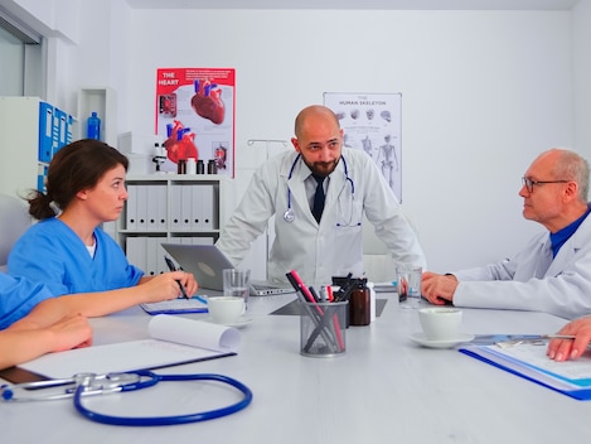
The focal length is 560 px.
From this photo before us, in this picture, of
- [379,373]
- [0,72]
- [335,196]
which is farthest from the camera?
[0,72]

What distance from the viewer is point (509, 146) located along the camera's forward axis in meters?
4.22

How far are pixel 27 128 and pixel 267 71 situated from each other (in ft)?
5.95

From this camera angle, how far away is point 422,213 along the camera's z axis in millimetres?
4250

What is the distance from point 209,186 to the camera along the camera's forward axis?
12.0 feet

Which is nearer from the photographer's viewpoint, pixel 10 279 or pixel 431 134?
pixel 10 279

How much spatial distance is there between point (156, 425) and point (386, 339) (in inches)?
22.1

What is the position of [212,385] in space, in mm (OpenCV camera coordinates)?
(-109, 216, 752)

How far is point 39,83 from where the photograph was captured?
379cm

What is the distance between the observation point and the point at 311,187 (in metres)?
2.58

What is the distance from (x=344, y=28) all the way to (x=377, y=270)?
226cm

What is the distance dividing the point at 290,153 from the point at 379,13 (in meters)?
2.19

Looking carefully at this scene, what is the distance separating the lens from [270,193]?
2599 mm

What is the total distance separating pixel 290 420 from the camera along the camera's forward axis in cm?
62

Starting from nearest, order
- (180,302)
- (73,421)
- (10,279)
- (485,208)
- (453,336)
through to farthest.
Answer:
1. (73,421)
2. (453,336)
3. (10,279)
4. (180,302)
5. (485,208)

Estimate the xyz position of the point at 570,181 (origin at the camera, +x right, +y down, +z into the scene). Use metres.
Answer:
(0.91, -0.14, 1.79)

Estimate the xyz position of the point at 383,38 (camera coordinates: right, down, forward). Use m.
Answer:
(0.68, -1.41, 4.27)

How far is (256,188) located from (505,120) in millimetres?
2508

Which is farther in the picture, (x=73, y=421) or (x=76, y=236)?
(x=76, y=236)

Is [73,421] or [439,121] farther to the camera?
[439,121]

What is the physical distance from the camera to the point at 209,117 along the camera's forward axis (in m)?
4.32

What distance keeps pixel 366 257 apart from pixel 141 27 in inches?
106

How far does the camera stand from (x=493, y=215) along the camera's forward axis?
4.21m
